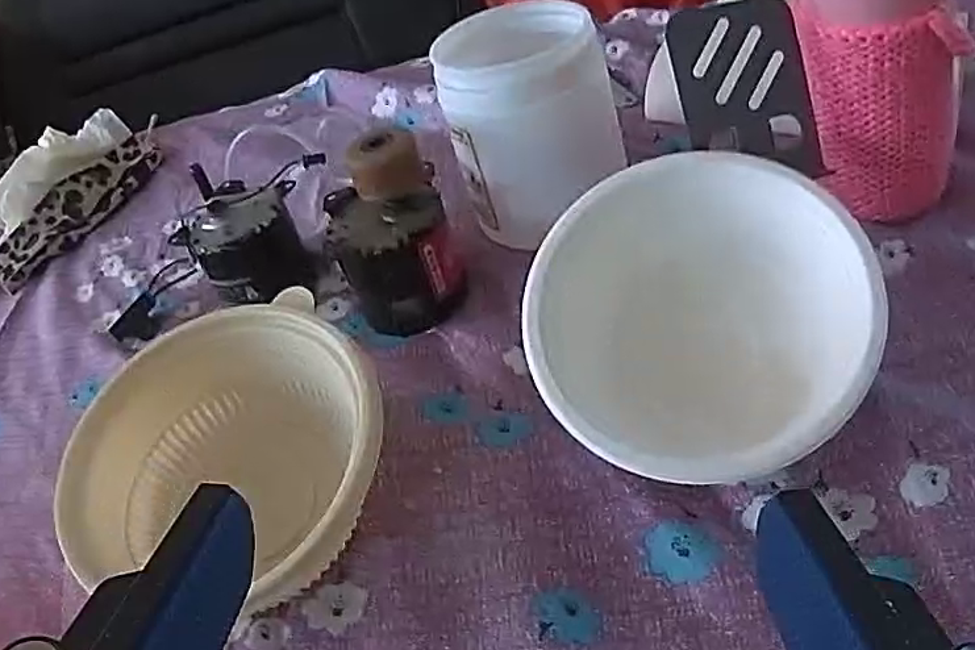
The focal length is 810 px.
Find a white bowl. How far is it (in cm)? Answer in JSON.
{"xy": [708, 300], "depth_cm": 31.8}
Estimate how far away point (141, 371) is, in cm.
33.8
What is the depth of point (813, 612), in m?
0.088
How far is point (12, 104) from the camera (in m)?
1.480
